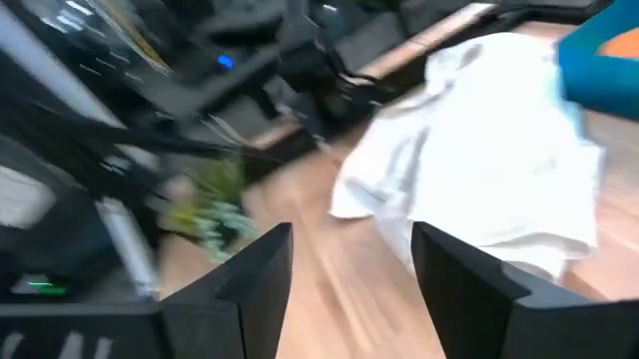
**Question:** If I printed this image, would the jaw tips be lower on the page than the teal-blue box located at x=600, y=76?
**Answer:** Yes.

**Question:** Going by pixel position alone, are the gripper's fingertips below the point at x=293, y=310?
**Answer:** No.

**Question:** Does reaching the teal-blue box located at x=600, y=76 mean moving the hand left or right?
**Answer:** Right.

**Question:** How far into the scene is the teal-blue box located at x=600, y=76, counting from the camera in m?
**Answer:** Approx. 0.321 m.

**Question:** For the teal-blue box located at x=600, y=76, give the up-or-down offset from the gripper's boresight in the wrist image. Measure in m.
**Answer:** 0.040 m up.

